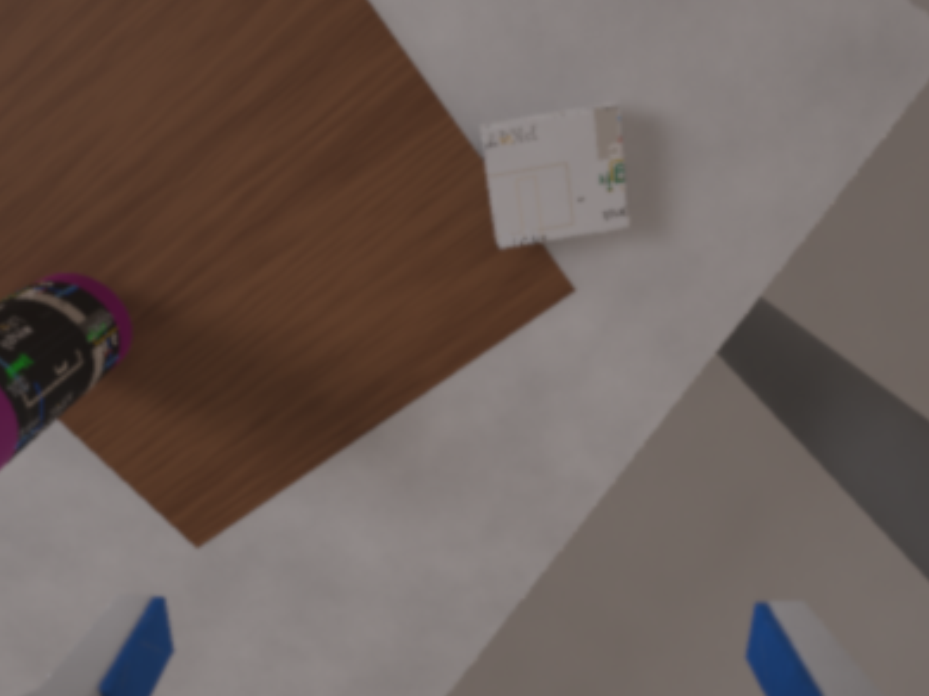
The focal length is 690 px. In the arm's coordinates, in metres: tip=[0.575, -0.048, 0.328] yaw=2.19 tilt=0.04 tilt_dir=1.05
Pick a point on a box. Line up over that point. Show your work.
Box: at (557, 174)
Going straight down, the gripper lands at: (450, 226)
Error right in the image ≈ 0.050 m
Error up in the image ≈ 0.031 m
Image right, in the arm's axes = (cos(yaw), sin(yaw)) = (cos(2.19), sin(2.19)) = (-0.580, 0.814)
Image up, in the arm's axes = (-sin(yaw), cos(yaw)) = (-0.814, -0.580)
Move = error right * image right + error up * image up = 0.050 * (-0.580, 0.814) + 0.031 * (-0.814, -0.580) = (-0.054, 0.023) m
Target = tip + move = (0.575, -0.048) + (-0.054, 0.023) = (0.521, -0.025) m
Distance to move = sqrt((-0.054)^2 + 0.023^2) = 0.059 m
Lined up before moving (within 0.02 m)? 0.059 >= 0.02, so no
